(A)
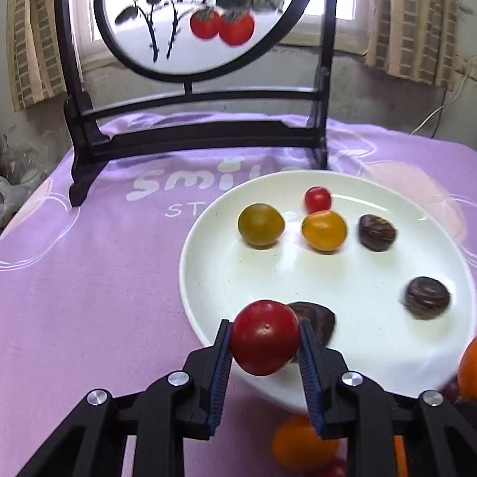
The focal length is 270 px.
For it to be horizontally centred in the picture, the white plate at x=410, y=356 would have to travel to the left.
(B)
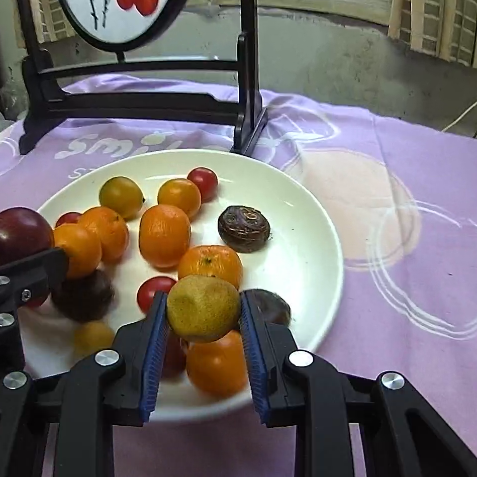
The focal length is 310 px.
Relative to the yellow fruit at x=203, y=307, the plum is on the left in the image.
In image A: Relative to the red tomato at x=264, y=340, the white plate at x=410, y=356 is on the right in the image.
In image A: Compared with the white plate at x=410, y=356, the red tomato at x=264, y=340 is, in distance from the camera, closer.
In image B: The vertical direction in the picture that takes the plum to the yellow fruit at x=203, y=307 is down.
